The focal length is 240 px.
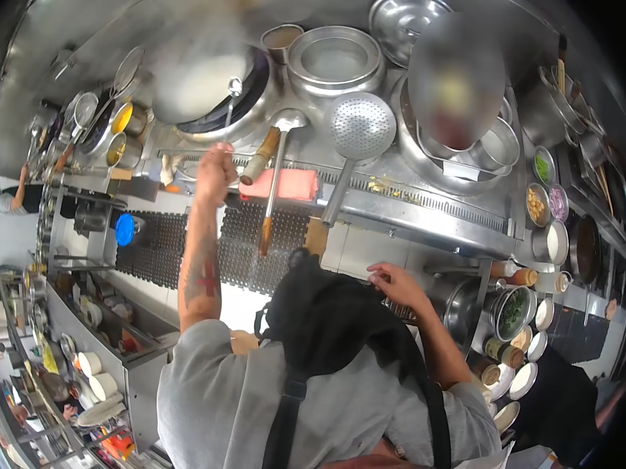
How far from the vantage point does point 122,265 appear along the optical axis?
5.616 ft

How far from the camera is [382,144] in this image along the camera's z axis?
0.710 meters

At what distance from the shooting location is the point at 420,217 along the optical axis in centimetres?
70.1

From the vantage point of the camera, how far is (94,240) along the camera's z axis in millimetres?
1532

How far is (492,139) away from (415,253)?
87.9cm

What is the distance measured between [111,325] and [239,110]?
1593mm

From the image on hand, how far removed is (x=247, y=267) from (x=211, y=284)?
3.828ft

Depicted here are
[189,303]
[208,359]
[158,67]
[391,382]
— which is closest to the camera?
[208,359]

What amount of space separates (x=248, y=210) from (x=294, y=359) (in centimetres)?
139.1

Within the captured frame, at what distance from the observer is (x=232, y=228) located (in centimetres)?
155.3

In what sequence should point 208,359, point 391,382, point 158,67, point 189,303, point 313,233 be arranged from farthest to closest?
point 313,233
point 158,67
point 189,303
point 391,382
point 208,359

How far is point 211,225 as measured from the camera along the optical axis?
422 mm

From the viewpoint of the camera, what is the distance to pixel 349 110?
2.370ft

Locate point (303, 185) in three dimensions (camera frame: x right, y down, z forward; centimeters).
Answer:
(-2.6, -14.6, 69.7)

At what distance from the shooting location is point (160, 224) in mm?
1704

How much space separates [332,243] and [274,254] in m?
0.367

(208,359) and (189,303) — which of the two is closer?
(208,359)

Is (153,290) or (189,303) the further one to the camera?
(153,290)

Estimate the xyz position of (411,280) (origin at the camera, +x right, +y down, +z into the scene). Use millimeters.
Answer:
(214, 97, 480)

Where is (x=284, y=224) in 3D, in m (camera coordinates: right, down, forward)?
(-0.182, -0.067, 1.528)

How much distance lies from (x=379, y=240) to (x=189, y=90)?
128.5 centimetres

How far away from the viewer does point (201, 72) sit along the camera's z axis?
0.640m
